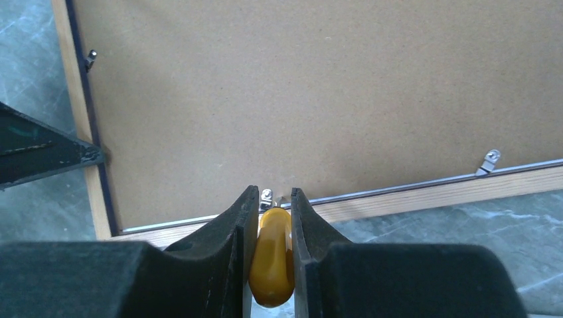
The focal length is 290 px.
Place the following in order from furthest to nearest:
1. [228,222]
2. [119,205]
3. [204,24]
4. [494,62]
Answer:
[119,205] > [204,24] > [494,62] > [228,222]

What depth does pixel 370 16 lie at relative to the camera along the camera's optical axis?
0.214 meters

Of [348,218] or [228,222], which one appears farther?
[348,218]

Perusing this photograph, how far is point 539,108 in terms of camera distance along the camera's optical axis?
0.646ft

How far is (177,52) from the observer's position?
0.244 m

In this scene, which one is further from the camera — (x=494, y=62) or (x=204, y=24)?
(x=204, y=24)

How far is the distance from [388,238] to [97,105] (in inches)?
11.00

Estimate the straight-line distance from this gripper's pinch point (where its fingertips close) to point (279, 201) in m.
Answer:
0.084

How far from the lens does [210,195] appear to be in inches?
9.56

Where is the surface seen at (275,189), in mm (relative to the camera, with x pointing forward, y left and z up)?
(232, 9, -26)

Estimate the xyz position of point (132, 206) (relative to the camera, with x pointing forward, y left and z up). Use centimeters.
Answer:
(25.9, 13.9, -4.4)

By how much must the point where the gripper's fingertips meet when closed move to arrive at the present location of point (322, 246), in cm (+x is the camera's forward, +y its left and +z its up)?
(-7.4, -1.5, -0.5)

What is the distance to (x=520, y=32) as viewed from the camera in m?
0.197

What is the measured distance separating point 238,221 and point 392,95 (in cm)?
16.5

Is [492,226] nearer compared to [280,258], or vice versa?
[280,258]

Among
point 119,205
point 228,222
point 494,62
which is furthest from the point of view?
point 119,205

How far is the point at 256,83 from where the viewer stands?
0.760 ft

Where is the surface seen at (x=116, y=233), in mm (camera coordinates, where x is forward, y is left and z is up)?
(254, 152, -68)

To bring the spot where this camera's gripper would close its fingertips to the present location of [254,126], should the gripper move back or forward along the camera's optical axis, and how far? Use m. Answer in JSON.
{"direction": "forward", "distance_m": 0.084}

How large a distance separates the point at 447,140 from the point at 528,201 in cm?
7.5

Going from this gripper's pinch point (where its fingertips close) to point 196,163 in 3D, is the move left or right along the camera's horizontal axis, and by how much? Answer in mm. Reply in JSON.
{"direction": "left", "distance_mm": 70}

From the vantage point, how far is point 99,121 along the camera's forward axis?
261mm

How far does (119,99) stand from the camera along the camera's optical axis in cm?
25.6

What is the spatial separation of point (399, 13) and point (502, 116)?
104 millimetres

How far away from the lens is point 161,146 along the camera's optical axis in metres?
0.250

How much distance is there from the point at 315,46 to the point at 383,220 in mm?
146

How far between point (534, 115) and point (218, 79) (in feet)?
0.768
